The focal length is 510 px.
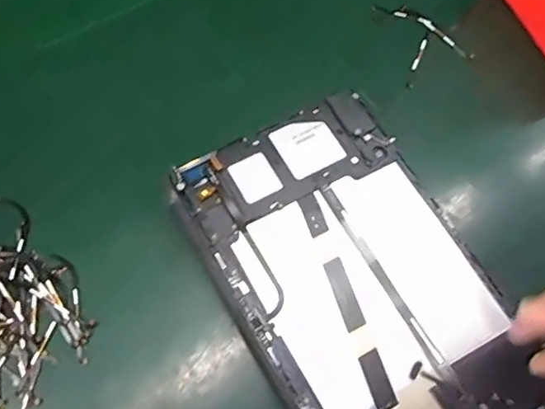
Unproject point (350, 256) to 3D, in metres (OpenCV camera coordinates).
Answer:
(0.052, 0.035, 0.339)

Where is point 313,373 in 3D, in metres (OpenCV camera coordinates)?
(0.025, 0.103, 0.304)

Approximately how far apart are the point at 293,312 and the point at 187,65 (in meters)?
0.301

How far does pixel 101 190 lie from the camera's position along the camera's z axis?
1.583 feet

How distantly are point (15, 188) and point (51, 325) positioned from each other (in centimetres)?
16.7

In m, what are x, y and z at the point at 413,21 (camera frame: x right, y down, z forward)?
(0.121, -0.157, 0.462)

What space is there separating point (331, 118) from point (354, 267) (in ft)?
0.372

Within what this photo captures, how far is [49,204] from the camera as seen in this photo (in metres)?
0.453

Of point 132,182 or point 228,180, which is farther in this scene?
point 132,182

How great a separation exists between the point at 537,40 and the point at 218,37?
282 millimetres

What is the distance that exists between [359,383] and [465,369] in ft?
0.222

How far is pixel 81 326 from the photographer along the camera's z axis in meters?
0.326

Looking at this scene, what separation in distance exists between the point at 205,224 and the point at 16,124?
0.237 meters

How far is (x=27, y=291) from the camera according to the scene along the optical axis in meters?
0.333

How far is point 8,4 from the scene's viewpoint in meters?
0.454

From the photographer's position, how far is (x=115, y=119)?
0.499m

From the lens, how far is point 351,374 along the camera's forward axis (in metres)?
0.307

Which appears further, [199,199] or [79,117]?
[79,117]

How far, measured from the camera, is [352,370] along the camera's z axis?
1.010ft

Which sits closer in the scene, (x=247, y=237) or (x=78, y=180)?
(x=247, y=237)

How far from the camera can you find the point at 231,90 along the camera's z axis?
1.713 ft
